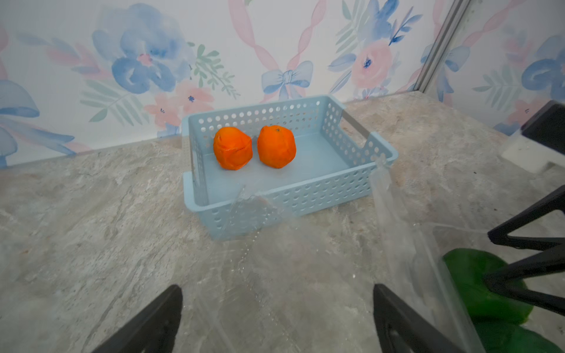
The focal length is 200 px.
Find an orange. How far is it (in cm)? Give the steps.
Location: (275, 141)
Edge pixels: (257, 146), (295, 146)
Size in pixels = 295 - 257 = 38 px
Actual size: about 7.0 cm
Distance = focal length * actual size / size in pixels = 200 * 7.0 / 38 = 36.8 cm
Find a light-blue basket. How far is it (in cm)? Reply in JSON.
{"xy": [324, 179], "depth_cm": 26.0}
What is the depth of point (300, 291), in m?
0.243
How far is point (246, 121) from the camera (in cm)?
39.6
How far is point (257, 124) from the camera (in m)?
0.408
